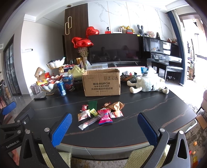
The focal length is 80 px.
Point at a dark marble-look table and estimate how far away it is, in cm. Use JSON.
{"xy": [148, 111], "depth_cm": 35.2}
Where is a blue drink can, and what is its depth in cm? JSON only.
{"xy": [61, 88], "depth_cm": 54.4}
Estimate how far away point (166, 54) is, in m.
1.280
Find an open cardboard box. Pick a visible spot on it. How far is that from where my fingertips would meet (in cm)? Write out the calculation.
Where the fingertips would meet: at (105, 110), depth: about 12.9 cm
Open cardboard box: at (102, 82), depth: about 48.2 cm
Forward = object depth - fingertip depth = 48.2 - 12.9 = 35.3 cm
Right of the fingertips: about -1.5 cm
Down from the fingertips: about -7.4 cm
Straight-line distance = sqrt(forward^2 + right^2 + down^2) = sqrt(35.3^2 + (-1.5)^2 + (-7.4)^2) = 36.1 cm
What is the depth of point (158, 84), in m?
0.501
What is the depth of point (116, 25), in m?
1.511
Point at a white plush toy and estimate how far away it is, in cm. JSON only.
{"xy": [148, 84], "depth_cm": 50.2}
